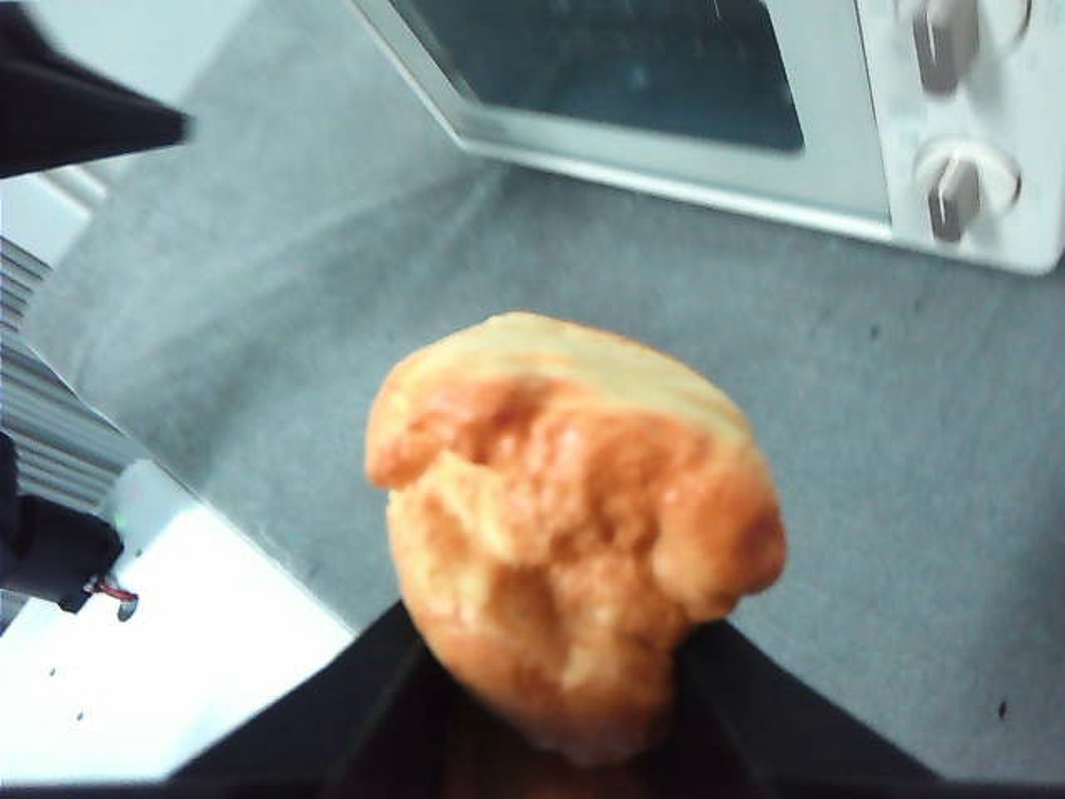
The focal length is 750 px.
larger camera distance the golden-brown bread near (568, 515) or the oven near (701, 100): the oven
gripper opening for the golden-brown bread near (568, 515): 4.7 centimeters
